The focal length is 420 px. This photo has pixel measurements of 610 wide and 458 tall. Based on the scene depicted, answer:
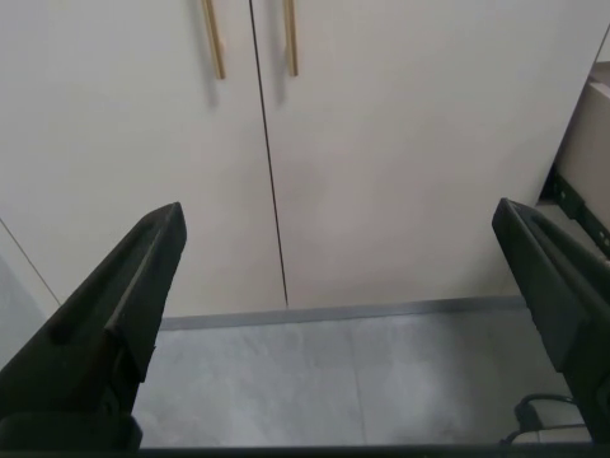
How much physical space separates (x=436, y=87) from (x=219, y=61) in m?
0.265

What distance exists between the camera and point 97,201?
589 millimetres

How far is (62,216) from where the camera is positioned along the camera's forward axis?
0.602 metres

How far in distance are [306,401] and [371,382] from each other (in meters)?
0.133

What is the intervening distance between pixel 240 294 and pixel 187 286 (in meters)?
0.096

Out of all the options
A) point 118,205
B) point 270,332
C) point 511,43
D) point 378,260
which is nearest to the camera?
point 511,43

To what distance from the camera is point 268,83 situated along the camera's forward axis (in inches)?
19.45

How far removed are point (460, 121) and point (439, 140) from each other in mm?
37

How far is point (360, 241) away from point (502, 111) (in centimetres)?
28.6

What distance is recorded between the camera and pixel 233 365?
0.845 metres

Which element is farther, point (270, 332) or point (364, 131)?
point (270, 332)

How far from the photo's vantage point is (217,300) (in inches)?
30.05

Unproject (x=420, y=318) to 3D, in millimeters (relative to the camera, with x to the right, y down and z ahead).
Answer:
(258, 201, 909)

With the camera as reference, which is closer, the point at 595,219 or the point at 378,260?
the point at 595,219

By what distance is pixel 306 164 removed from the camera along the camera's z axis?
0.575m

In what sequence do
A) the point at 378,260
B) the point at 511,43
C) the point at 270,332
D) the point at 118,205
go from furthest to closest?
the point at 270,332 → the point at 378,260 → the point at 118,205 → the point at 511,43

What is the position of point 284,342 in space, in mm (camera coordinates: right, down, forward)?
(-44, 246, 883)

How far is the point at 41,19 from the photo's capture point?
16.95 inches

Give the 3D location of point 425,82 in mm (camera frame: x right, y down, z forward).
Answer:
(149, -181, 505)

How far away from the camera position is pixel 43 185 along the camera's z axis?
1.851 feet

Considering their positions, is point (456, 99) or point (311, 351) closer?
point (456, 99)

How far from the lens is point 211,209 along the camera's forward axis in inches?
24.29

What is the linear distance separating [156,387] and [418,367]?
0.525m
